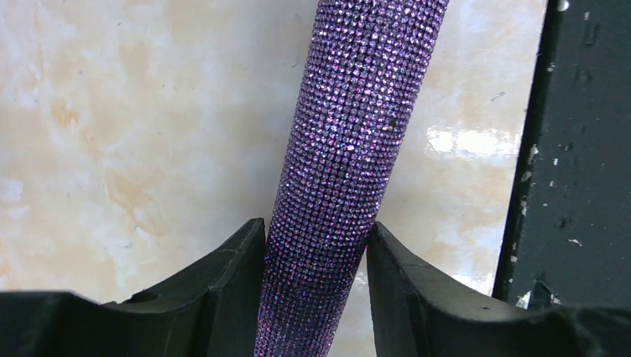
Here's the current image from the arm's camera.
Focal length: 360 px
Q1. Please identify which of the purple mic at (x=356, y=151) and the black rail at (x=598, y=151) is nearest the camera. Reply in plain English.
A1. The purple mic is nearer the lens.

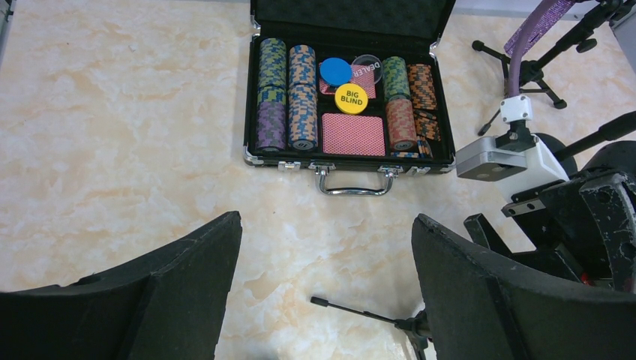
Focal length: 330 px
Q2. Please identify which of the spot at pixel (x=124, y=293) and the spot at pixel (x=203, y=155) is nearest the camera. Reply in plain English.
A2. The spot at pixel (x=124, y=293) is nearer the lens.

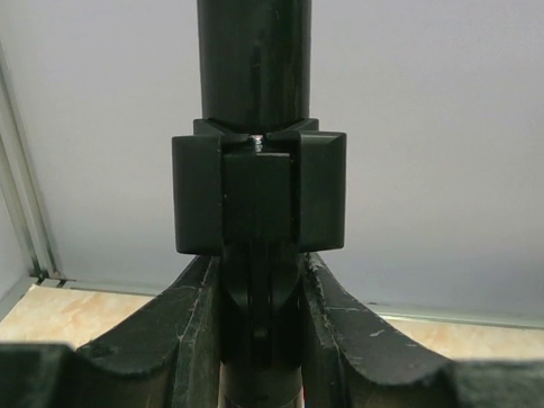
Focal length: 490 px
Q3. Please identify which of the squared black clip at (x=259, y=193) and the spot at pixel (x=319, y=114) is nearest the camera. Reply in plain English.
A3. The squared black clip at (x=259, y=193) is nearer the lens.

